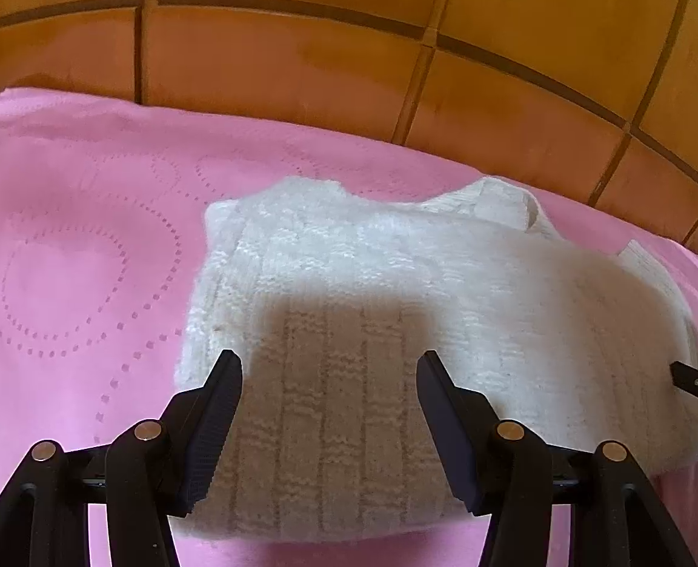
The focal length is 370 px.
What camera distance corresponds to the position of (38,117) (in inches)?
13.13

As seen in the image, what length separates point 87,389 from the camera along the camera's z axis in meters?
0.149

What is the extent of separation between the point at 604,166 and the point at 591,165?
1.27 inches

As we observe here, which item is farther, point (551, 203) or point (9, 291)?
point (551, 203)

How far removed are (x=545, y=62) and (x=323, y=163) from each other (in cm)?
35.6

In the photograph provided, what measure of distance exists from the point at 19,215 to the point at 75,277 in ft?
0.356

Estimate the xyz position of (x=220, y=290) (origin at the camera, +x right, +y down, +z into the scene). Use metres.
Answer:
(-0.065, 0.004, 0.183)

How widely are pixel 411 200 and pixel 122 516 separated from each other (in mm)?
347

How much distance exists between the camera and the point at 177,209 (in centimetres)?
26.3

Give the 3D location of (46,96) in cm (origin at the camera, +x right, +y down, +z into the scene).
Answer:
(-44.3, -27.3, 36.3)

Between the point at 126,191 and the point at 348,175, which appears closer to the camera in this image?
the point at 126,191

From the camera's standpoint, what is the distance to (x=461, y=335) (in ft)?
0.618

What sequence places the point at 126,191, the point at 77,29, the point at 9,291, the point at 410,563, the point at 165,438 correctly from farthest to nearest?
the point at 77,29
the point at 126,191
the point at 9,291
the point at 410,563
the point at 165,438

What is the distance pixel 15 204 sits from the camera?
21.9 cm

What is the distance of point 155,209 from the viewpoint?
0.257 m

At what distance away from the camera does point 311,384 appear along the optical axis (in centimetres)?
15.6

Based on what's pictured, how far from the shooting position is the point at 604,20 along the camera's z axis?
1.122 ft

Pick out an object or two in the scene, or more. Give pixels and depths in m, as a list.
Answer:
- small white knitted sweater [391, 298]: 0.198 m
- orange padded headboard [300, 44]: 0.400 m
